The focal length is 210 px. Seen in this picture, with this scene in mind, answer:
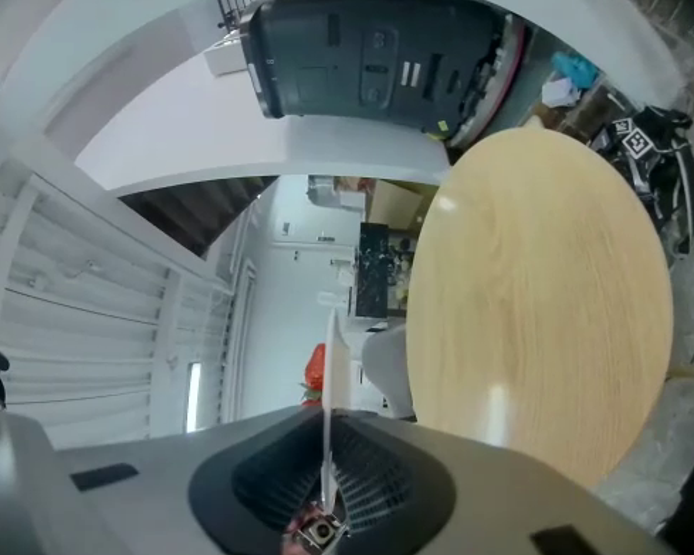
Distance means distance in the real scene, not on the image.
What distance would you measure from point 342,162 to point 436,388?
3.200ft

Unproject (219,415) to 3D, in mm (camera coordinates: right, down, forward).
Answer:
(-2057, 2235, 2695)

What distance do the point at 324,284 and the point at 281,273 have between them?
78.1cm

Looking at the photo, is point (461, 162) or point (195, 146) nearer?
point (461, 162)

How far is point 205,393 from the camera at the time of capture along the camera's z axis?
242.9 centimetres

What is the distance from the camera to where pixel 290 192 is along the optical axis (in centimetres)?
416.9

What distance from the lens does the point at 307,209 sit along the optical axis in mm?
4048

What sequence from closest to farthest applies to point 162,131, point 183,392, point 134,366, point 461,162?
point 461,162
point 162,131
point 134,366
point 183,392

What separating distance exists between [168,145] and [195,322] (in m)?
2.122

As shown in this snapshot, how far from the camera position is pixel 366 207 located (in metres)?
1.636

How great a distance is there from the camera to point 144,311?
5.104ft

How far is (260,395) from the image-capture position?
2886 mm

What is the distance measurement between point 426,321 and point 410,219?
0.866 metres

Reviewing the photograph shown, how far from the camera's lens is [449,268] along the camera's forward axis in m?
0.403

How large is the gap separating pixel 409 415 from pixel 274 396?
2.758 m

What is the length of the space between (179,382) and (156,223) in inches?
70.51

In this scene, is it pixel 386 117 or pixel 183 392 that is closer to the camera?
pixel 386 117

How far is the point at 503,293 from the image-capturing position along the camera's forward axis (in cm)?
25.0

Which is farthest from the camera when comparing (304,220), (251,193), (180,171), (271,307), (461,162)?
(304,220)

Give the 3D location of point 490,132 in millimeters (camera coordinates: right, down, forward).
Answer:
(605, -610, 734)

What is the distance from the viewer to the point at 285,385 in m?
2.967

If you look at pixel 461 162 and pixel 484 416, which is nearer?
pixel 484 416

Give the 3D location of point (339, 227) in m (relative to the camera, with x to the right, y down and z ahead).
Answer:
(-0.124, -0.921, 3.924)
